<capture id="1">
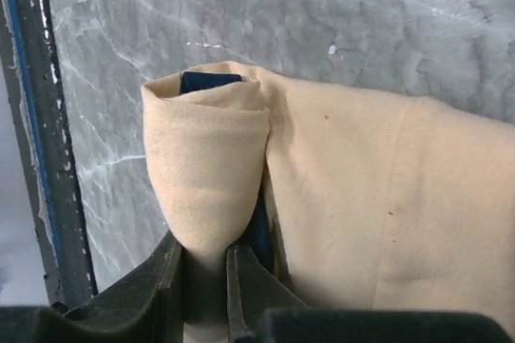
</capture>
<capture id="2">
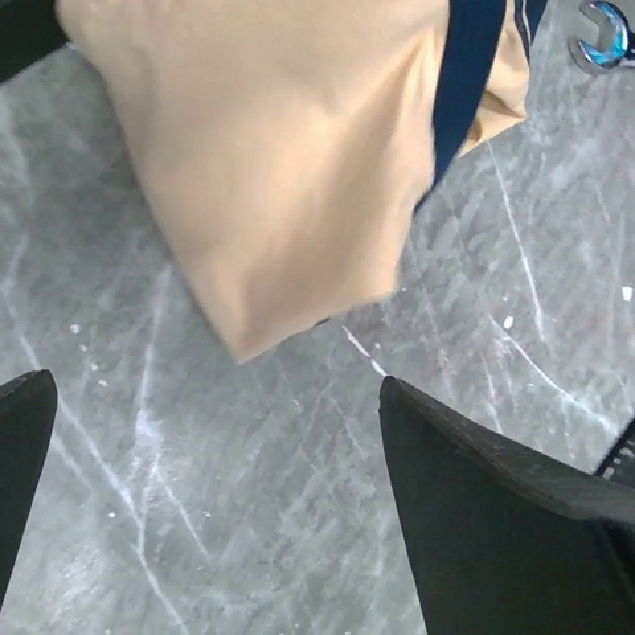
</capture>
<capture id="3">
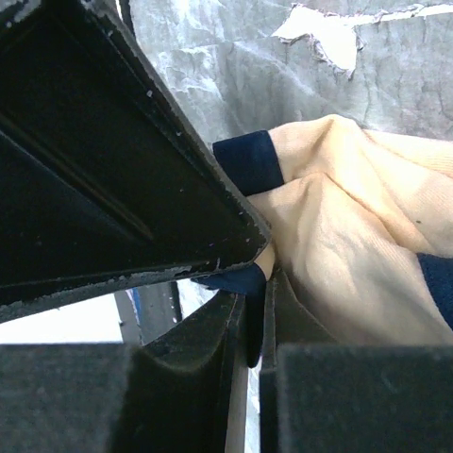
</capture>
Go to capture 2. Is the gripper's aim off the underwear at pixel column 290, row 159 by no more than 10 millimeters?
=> Nope
